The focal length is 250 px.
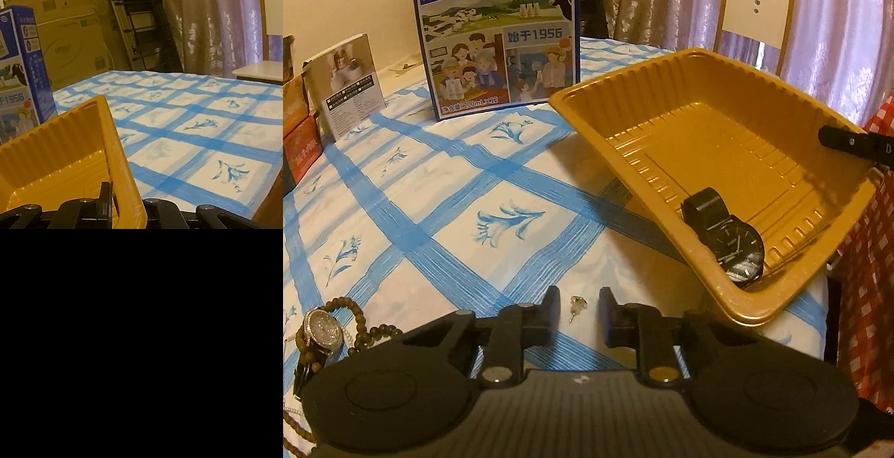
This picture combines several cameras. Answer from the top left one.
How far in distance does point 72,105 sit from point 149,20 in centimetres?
125.0

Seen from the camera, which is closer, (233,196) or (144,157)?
(233,196)

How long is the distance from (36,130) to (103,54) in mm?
846

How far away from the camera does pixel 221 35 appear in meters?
1.52

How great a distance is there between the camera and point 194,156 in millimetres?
352

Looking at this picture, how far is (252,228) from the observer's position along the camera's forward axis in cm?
7.0

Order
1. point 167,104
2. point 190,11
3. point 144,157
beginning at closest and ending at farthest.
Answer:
point 144,157 < point 167,104 < point 190,11

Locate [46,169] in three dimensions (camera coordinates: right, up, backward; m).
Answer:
(-0.116, -0.067, -0.288)

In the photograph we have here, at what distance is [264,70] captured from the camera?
1.04 meters

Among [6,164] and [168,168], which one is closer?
[6,164]

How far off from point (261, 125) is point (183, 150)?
0.15 m

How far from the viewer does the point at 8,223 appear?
0.07 meters

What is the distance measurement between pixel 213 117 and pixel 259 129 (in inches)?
3.98

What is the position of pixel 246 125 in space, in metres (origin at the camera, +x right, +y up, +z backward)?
(0.183, -0.018, -0.414)

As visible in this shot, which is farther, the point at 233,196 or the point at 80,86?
the point at 80,86

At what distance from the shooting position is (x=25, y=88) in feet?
1.40

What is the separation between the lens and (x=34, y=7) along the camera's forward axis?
0.81 meters

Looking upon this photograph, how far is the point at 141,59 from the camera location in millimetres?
1655

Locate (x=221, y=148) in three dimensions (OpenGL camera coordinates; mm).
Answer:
(119, -49, -362)

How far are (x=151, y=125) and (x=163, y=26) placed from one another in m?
1.49

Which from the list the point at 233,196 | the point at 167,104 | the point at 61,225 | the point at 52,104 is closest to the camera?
the point at 61,225

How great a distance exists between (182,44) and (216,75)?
33.5 cm

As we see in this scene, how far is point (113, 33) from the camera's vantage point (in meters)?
1.51
